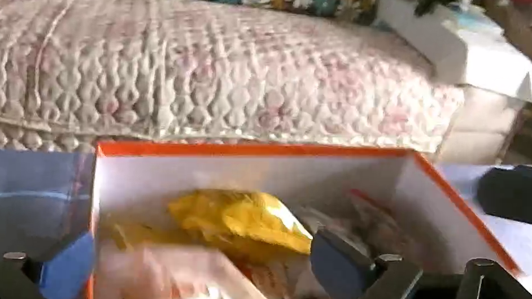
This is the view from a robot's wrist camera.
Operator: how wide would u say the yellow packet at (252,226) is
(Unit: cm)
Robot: about 4.5 cm
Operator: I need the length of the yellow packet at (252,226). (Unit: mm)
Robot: about 90 mm
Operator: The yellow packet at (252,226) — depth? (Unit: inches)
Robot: about 10.8 in
